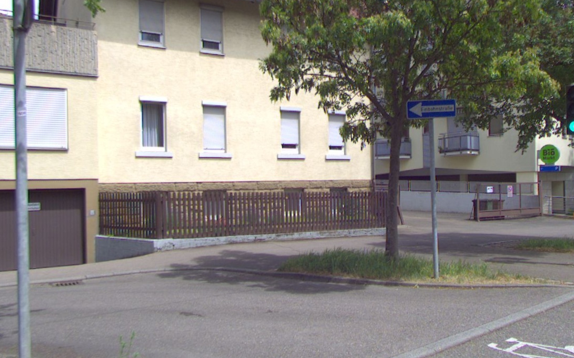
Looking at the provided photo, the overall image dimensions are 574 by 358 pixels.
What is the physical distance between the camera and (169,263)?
11073 mm

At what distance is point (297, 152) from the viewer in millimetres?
18077

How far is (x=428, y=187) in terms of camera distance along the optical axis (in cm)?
2787

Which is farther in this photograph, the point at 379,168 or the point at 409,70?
the point at 379,168

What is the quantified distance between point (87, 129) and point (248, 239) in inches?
207

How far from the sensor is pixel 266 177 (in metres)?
17.5

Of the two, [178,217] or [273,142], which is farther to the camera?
[273,142]

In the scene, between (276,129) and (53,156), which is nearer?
(53,156)

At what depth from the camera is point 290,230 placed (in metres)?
14.7

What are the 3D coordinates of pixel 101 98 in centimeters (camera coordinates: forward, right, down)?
(1498, -525, -220)

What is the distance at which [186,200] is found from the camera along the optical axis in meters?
13.2

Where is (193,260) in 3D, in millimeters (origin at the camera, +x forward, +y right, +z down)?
(11196, -2002, 1677)

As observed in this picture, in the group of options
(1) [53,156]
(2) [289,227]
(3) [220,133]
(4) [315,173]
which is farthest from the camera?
(4) [315,173]

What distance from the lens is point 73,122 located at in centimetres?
1416

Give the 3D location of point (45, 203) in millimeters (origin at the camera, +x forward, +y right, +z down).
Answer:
(14039, -6411, 638)

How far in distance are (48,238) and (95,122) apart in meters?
3.23

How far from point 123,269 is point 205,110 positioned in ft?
23.6

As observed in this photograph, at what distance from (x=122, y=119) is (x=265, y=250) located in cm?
620

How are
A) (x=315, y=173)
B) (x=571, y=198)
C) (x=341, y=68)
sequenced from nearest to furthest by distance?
(x=341, y=68) < (x=315, y=173) < (x=571, y=198)

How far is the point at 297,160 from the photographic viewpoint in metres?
18.1

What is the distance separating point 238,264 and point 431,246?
5.05m

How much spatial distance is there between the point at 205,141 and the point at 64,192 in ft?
14.4

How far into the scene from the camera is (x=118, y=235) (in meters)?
13.7
